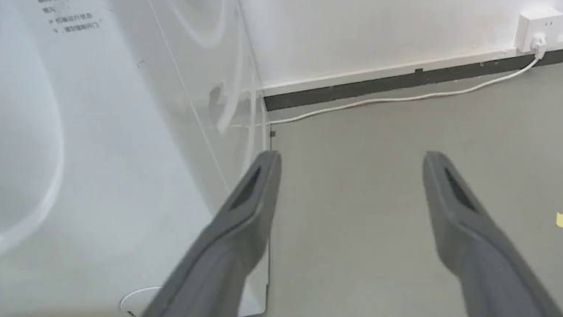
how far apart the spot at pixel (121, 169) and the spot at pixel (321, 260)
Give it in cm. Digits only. 37.1
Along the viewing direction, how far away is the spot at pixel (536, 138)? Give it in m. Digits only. 0.677
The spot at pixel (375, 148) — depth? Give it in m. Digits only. 0.761
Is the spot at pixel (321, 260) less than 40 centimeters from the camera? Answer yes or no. No
